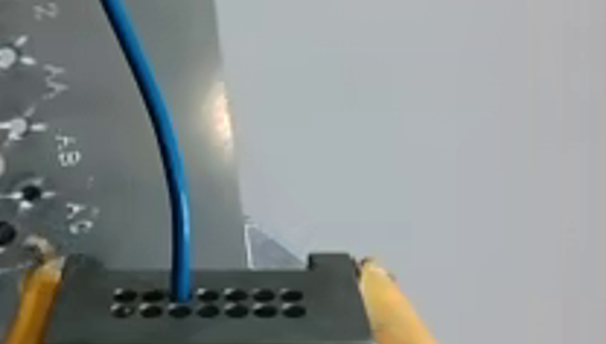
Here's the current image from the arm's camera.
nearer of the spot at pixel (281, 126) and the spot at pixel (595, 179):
The spot at pixel (281, 126).
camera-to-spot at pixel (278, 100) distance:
28.2 cm.
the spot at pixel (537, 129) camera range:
31.4 cm.
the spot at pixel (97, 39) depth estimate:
24.6 cm.
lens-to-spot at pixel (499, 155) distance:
31.0 cm.
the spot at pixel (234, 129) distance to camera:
28.1 cm.
